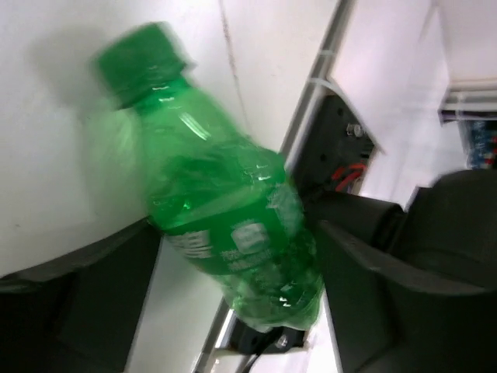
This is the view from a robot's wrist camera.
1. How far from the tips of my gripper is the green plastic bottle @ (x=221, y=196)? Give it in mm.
~45 mm.
